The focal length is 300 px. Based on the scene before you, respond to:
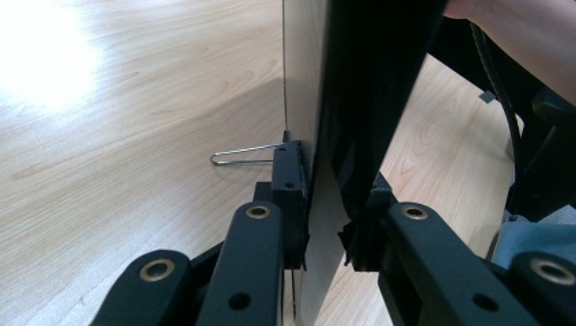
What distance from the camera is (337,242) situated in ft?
0.27

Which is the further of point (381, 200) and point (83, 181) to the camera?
point (83, 181)

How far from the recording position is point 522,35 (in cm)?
29.9

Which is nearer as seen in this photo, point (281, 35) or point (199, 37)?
point (199, 37)

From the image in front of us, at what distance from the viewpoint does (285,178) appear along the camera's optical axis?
3.48 inches

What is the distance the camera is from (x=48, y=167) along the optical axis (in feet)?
0.74

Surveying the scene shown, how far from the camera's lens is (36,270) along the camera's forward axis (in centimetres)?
18.7

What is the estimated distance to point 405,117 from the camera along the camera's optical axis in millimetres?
425

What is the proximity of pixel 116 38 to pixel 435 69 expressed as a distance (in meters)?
0.52

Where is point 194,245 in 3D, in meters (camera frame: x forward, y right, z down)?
(0.228, -0.072, 0.063)

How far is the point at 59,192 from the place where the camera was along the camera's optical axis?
8.61 inches

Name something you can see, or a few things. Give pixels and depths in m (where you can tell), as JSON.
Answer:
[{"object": "thin board", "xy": [319, 102], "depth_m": 0.056}, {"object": "bent wire stand", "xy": [238, 155]}]

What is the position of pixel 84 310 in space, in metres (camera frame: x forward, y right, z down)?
(0.183, -0.127, 0.092)

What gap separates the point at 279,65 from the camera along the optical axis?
40.2 centimetres

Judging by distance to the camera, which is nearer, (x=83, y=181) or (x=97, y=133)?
(x=83, y=181)

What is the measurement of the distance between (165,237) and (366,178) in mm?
202

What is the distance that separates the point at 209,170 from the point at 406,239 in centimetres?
22.9

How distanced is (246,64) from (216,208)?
21.1 cm
